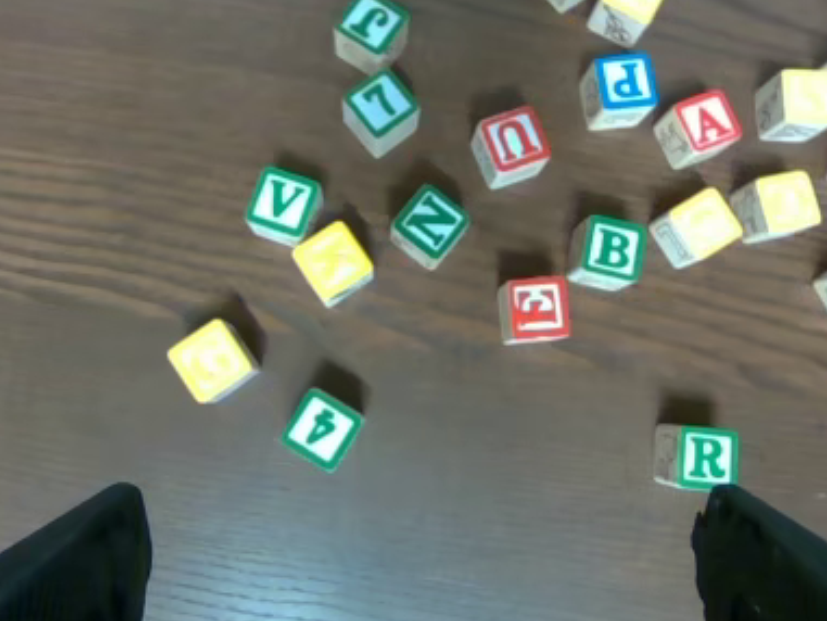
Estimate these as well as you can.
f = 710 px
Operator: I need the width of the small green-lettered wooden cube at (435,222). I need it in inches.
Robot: 1.2 in
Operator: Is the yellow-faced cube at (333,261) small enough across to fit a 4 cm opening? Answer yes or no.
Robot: yes
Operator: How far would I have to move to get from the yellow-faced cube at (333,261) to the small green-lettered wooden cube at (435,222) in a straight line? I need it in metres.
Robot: 0.054 m
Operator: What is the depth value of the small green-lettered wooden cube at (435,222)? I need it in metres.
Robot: 0.355 m
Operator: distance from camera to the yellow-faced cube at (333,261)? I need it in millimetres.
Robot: 349 mm
